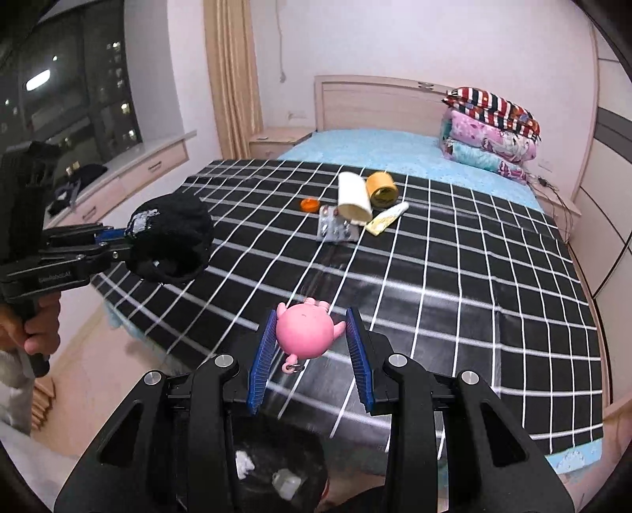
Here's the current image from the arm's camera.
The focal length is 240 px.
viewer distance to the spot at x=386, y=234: 32.5 centimetres.
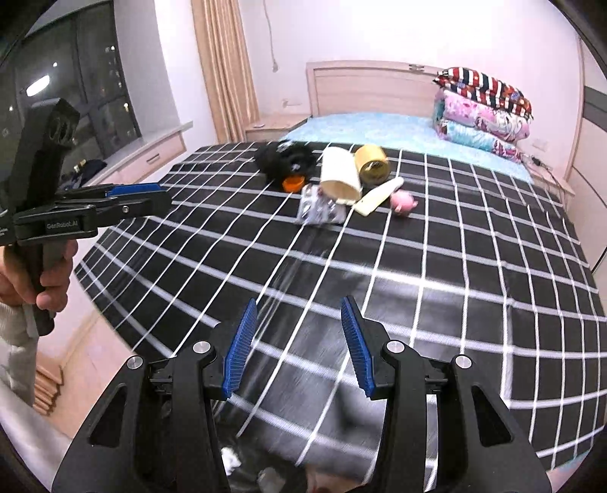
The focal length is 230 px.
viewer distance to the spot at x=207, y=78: 127.7 centimetres.
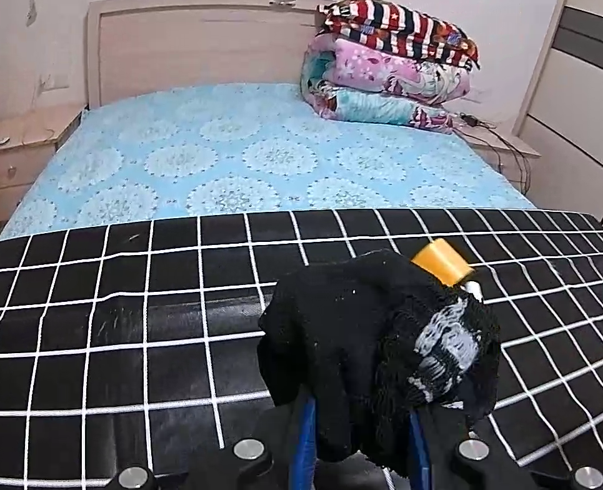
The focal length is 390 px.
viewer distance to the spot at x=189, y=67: 158.0 centimetres.
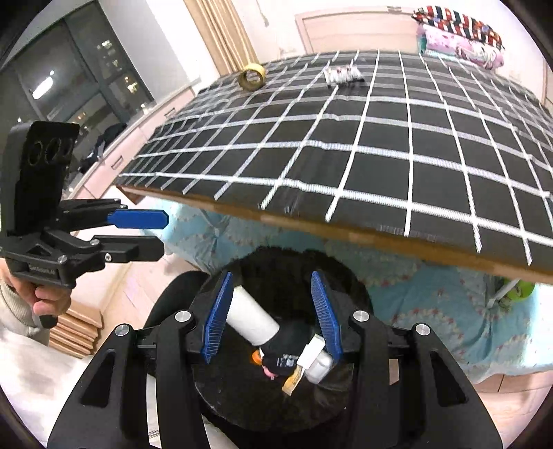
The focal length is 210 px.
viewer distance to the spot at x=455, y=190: 10.0 centimetres.
